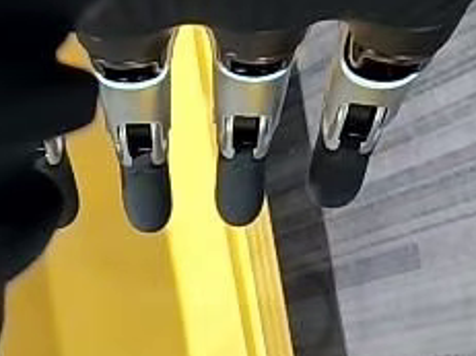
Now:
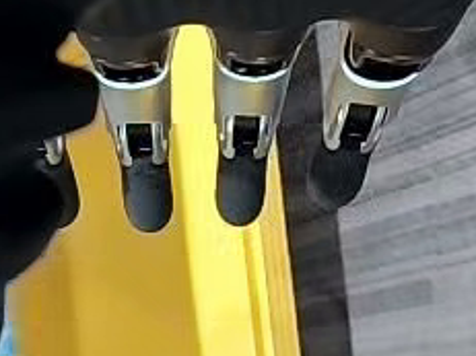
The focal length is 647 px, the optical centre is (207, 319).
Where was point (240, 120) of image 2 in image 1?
on the gripper
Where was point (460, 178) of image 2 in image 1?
[442, 134]
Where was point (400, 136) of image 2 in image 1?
hidden
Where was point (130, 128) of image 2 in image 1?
on the gripper
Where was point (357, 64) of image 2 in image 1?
on the gripper
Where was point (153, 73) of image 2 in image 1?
on the gripper
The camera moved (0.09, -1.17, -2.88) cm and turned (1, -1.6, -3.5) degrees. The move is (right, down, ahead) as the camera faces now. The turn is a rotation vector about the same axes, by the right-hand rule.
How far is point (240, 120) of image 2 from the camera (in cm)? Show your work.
Match in image 1: it moves with the camera, so can't triangulate
Depth ≈ 16.1 cm
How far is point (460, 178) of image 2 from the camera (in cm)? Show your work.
Match in image 1: (442, 134)
Lens distortion: small
Corrected for the turn = (442, 134) rotated by (-1, 1.6, 3.5) degrees = (472, 160)
Parallax in y = 160 - 178 = -18 px
Pixels from centre = 160 - 319 = -159 px
Depth = (focal length · move down - pixels from centre · move ahead) / parallax = (647 · (-1.17) - (-159) · (-2.88)) / (-18) = (-756.99 - 457.92) / (-18) = -1214.91 / (-18) = 67.5 cm
